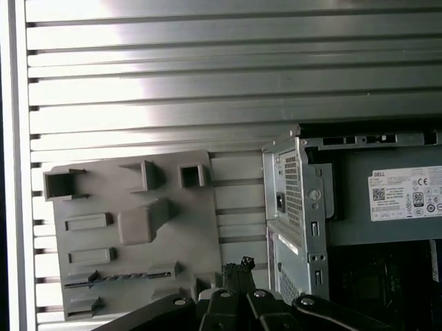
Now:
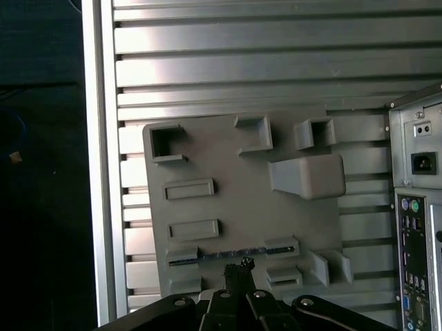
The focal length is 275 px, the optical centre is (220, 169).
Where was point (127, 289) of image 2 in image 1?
[36, 308]
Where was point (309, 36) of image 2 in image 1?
[195, 88]
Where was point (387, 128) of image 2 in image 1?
[262, 168]
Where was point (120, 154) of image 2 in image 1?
[32, 191]
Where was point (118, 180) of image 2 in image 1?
[30, 213]
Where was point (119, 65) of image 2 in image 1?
[32, 115]
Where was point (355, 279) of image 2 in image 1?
hidden
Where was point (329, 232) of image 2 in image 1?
[209, 258]
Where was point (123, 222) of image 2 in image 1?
[34, 249]
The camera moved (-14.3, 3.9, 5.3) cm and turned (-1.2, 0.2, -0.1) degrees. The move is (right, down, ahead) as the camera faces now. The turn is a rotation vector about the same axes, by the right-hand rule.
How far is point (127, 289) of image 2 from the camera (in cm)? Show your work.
Match in image 1: (36, 308)
Lens distortion: small
Without the rotation = (36, 308) rotated by (1.2, -0.2, 0.1) degrees = (36, 301)
Disparity in x = 36 - 127 = -91 px
Pixels from centre = 36 - 220 = -184 px
Depth = (focal length * move right - pixels from centre * move ahead) / disparity = (275 * (-14.3) - (-184) * 5.3) / (-91) = (-3932.5 - (-975.2)) / (-91) = -2957.3 / (-91) = 32.5 cm
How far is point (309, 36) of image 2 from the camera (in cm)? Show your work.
Match in image 1: (195, 88)
Lens distortion: small
Without the rotation = (195, 88) rotated by (1.2, -0.2, 0.1) degrees = (194, 82)
Disparity in x = 194 - 309 = -115 px
Pixels from centre = 194 - 220 = -26 px
Depth = (focal length * move right - pixels from centre * move ahead) / disparity = (275 * (-14.3) - (-26) * 5.3) / (-115) = (-3932.5 - (-137.8)) / (-115) = -3794.7 / (-115) = 33.0 cm
